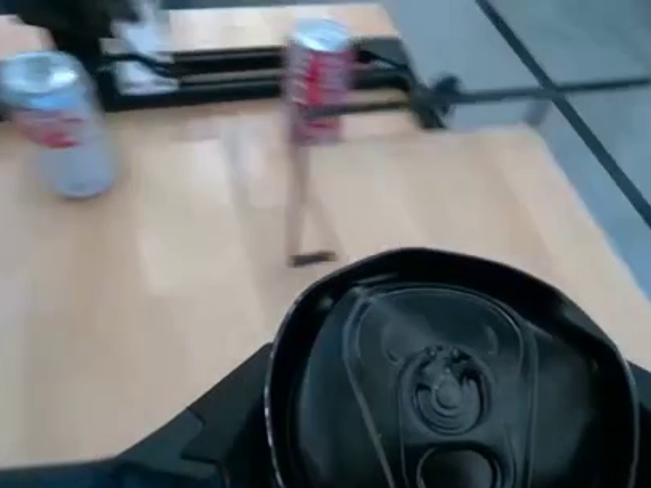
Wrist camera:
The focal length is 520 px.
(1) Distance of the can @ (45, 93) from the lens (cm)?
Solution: 40.4 cm or so.
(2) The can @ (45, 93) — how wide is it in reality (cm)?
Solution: roughly 6.1 cm
